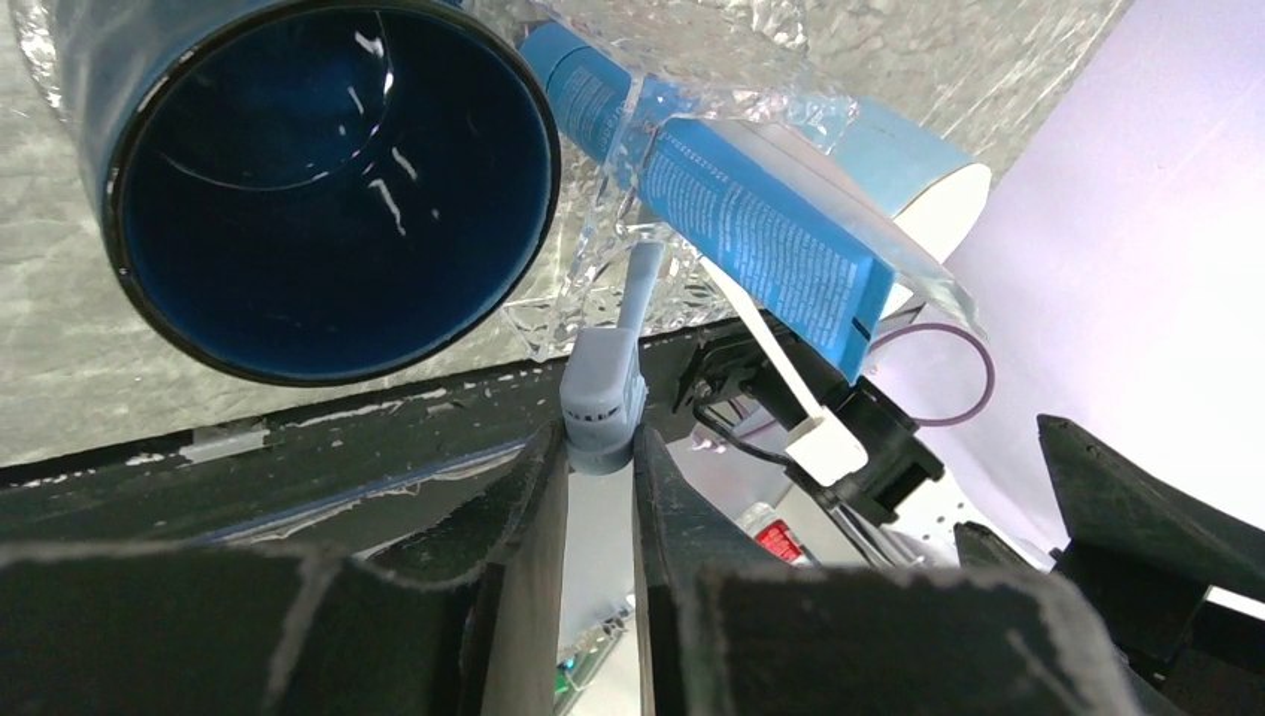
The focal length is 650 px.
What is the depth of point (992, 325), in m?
0.667
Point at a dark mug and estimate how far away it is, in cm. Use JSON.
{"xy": [318, 134], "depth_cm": 18.8}
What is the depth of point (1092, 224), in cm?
58.6
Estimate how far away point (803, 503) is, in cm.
88.6
